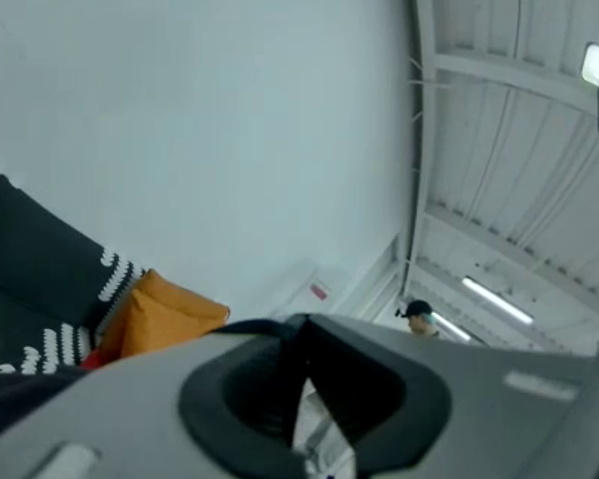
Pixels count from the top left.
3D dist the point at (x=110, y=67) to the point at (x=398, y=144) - 90.3 inches
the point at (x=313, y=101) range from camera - 43.8 inches
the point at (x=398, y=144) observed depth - 79.6 inches
